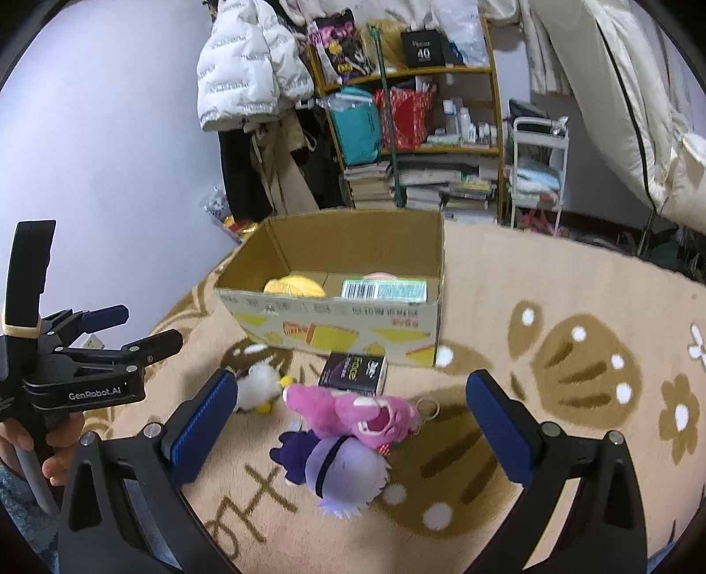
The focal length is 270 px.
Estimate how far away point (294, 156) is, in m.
1.080
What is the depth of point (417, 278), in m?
0.369
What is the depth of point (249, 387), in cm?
27.1
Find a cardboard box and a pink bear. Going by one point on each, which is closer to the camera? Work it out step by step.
Cardboard box: at (334, 246), depth ≈ 37.1 cm
Pink bear: at (381, 421), depth ≈ 20.3 cm
Compare the depths: 20.3 < 37.1
Closer: pink bear
